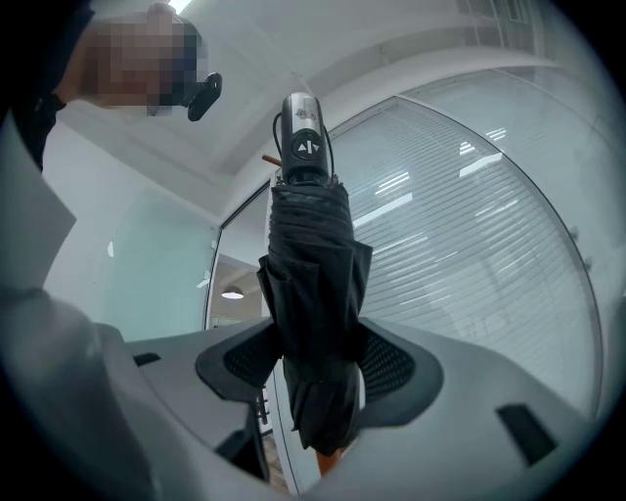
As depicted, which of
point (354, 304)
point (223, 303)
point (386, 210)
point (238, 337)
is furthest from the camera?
point (223, 303)

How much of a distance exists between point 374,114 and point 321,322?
3.711 ft

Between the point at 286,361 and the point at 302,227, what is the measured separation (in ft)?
0.308

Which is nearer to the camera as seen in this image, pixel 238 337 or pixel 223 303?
pixel 238 337

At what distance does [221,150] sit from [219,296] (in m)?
2.566

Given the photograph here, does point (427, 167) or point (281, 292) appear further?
point (427, 167)

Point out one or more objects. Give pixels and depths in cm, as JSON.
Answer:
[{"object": "folded umbrella", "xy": [311, 263], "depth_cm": 8.1}, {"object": "grey handle", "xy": [305, 147], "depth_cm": 9.6}]

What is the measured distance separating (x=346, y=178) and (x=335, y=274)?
25.14 inches

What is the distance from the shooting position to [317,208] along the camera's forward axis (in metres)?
0.084

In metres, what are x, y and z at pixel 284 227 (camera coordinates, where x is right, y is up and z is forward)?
(-0.018, 0.011, 0.083)

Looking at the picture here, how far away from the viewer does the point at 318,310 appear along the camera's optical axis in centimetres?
8.3

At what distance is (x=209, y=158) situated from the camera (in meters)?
1.628

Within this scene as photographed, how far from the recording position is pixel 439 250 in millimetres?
314

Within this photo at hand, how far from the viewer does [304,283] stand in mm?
81

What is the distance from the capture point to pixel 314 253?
82 millimetres

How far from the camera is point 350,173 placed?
618 mm

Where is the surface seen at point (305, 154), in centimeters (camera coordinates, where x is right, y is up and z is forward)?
(-0.7, 6.6, 9.6)

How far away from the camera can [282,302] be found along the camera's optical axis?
0.266ft
